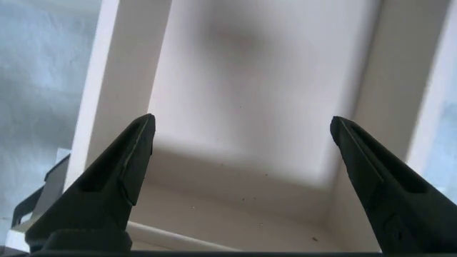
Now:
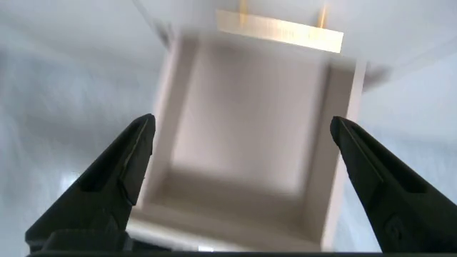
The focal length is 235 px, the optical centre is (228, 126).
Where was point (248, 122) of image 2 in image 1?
[258, 83]
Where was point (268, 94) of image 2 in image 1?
[288, 42]
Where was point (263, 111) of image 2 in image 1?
[281, 67]
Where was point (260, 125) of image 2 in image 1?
[275, 88]
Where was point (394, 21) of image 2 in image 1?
out of view
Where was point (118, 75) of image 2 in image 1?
[94, 30]
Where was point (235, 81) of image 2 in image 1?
[241, 21]
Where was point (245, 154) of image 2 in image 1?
[253, 130]
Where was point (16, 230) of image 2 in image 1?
out of view
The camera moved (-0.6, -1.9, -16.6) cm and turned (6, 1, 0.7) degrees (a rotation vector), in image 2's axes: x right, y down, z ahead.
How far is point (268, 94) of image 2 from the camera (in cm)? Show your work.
In image 1: (288, 42)
Lens distortion: small
Without the rotation = (288, 42) rotated by (-6, -1, -0.7) degrees = (281, 68)
Shift in y = 68 - 94 = -26 px
Pixels from centre = 68 - 126 = -58 px
Depth = (focal length * move down - pixels from centre * move ahead) / shift = (235 * (-1.9) - (-58) * (-16.6)) / (-26) = (-446.5 - 962.8) / (-26) = -1409.3 / (-26) = 54.2 cm
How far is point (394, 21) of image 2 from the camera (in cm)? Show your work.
In image 1: out of view, so can't triangulate
Estimated depth ≈ 26.4 cm
